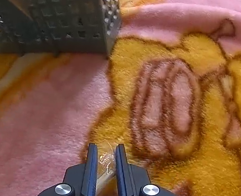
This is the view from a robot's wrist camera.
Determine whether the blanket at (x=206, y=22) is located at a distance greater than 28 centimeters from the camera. No
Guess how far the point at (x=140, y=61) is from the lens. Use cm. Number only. 18
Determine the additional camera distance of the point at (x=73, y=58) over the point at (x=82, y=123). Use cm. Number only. 5
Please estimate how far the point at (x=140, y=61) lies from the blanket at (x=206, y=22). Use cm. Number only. 9
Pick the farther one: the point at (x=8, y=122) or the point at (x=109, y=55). point at (x=109, y=55)
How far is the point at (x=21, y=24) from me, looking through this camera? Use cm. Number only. 18
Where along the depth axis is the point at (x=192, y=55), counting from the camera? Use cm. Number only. 18
